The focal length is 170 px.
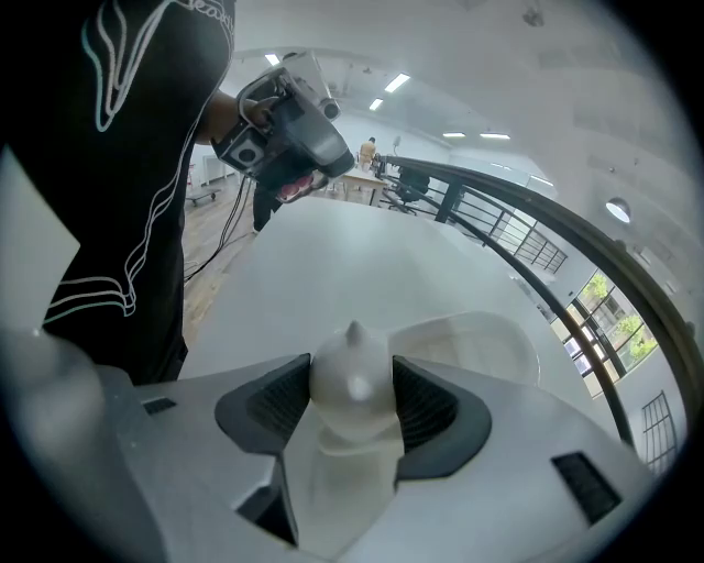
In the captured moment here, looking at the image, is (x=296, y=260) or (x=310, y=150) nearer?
(x=310, y=150)

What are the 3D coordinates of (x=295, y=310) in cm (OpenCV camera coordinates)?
(-6.0, 3.6, 17.0)

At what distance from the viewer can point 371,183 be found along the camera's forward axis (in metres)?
1.496

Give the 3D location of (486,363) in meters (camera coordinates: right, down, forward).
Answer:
(0.162, 0.104, 0.154)

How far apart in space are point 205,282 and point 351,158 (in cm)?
178.2

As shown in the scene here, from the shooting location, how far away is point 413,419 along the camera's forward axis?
0.073 m

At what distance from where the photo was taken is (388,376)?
0.096 meters

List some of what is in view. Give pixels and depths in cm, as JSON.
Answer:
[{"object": "bowl", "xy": [488, 341], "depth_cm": 17.9}]

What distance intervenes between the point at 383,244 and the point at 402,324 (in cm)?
19.5

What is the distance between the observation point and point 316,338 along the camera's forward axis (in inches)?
5.91

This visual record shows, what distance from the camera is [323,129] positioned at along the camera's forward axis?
93 mm

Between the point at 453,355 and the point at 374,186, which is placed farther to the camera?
the point at 374,186

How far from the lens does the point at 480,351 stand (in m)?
0.166

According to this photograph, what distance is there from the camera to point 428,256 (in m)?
0.339

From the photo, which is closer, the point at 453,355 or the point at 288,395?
the point at 288,395

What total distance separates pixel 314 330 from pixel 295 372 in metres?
0.069

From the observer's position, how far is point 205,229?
1.923 meters

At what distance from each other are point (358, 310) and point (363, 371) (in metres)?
0.096
